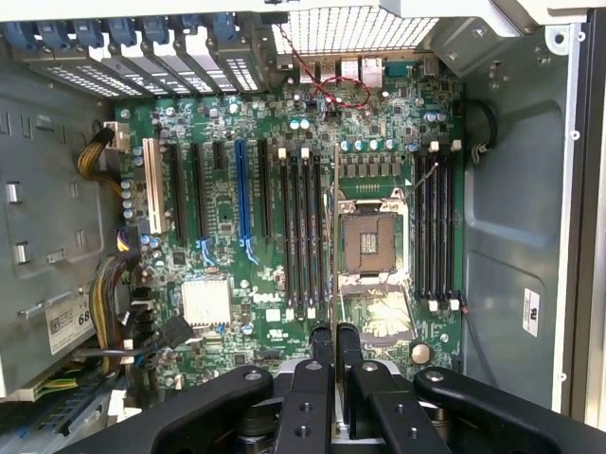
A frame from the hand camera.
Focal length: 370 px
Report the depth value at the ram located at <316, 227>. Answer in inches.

13.9 inches

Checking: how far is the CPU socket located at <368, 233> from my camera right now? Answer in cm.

35.4 centimeters

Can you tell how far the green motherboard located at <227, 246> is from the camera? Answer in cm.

35.8 centimeters

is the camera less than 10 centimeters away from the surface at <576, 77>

no

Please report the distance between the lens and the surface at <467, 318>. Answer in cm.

35.3 centimeters

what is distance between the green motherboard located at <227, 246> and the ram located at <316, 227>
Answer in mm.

87 millimeters

